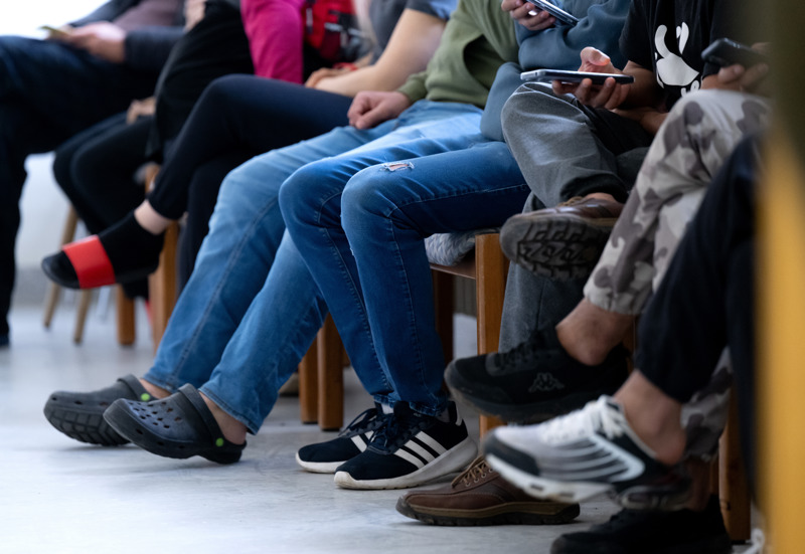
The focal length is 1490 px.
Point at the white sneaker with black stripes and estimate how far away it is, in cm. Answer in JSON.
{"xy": [586, 459], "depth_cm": 176.6}
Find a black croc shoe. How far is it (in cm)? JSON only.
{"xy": [174, 427], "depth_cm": 254.6}
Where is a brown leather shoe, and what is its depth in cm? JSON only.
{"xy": [481, 503], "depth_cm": 220.2}
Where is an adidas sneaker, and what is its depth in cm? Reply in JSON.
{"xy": [410, 451], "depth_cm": 247.8}
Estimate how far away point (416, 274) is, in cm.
241.2
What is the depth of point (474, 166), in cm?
240.7
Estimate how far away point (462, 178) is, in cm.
239.3
